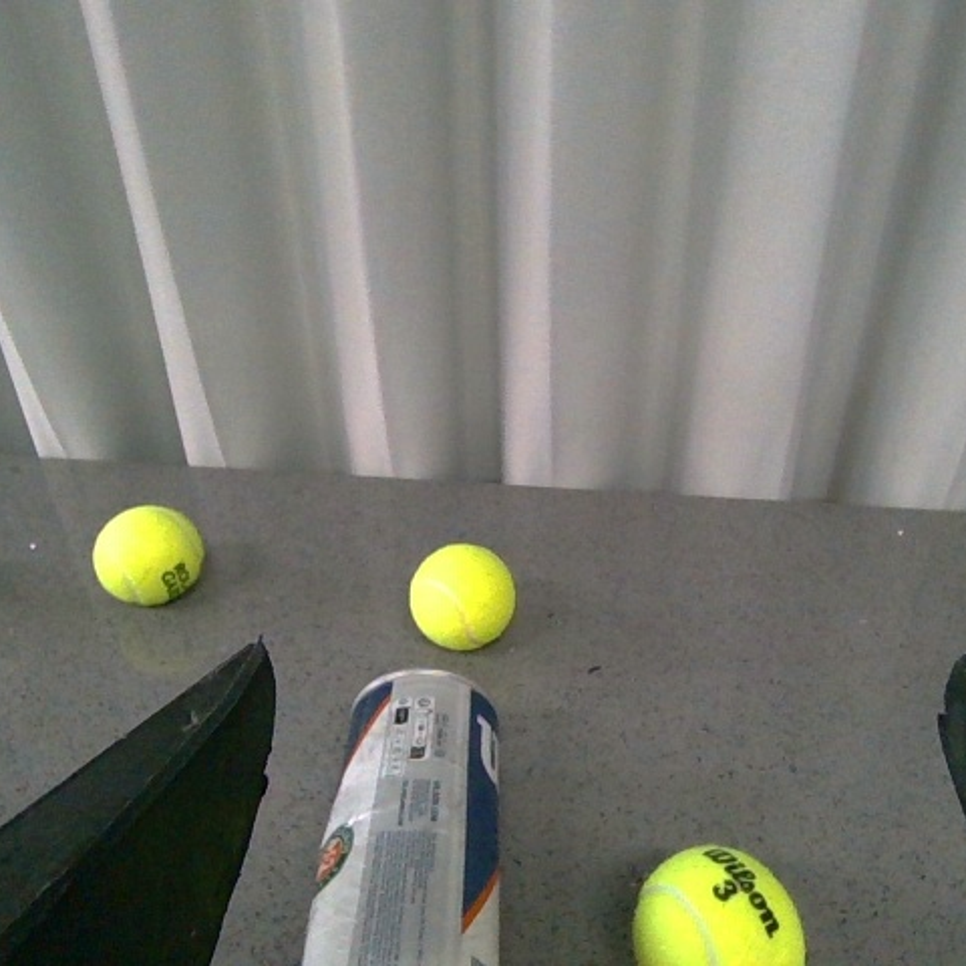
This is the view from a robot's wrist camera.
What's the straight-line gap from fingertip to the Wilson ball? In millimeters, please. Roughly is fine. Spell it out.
Two hundred fifty-two millimetres
